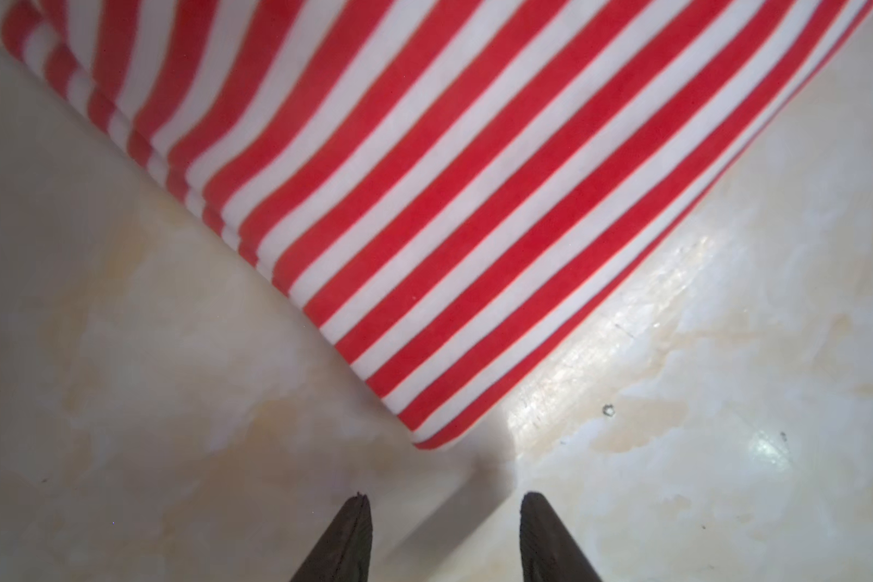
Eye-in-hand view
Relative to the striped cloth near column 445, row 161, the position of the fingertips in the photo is lower.
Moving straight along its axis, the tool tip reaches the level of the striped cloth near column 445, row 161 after 0.9 inches.
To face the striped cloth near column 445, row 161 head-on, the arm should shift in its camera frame up.
